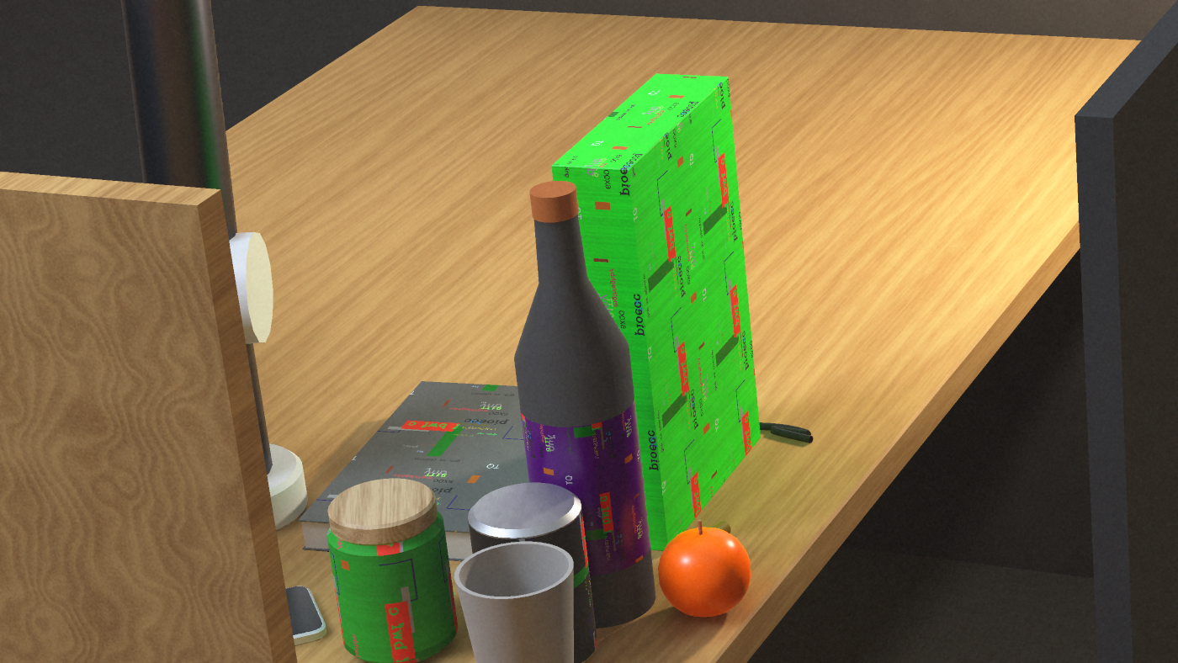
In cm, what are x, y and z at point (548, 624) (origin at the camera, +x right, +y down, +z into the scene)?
(-2.5, 18.1, 187.1)

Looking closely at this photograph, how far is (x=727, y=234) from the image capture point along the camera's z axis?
7.145ft

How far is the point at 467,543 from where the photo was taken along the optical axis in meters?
2.133

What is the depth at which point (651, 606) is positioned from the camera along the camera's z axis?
6.723 ft

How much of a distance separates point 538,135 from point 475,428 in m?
0.711

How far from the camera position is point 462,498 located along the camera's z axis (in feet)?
7.137

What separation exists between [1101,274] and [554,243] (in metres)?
0.479

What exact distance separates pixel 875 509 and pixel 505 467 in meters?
1.226

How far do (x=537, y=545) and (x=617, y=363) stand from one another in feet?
0.445

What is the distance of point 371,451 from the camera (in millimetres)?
2264

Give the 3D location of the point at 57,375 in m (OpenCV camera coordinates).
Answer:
(-0.253, 0.021, 1.447)

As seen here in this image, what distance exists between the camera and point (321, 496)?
2202 mm

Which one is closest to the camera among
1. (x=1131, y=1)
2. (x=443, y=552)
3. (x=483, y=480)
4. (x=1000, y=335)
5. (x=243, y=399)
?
(x=243, y=399)

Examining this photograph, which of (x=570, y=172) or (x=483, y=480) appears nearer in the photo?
(x=570, y=172)

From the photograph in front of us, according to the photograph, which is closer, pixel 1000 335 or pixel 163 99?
pixel 163 99

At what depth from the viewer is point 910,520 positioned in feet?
11.030

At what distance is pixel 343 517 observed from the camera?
1983 mm

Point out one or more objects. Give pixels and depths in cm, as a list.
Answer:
- jar (391, 571): 197.7 cm
- box (673, 283): 209.1 cm
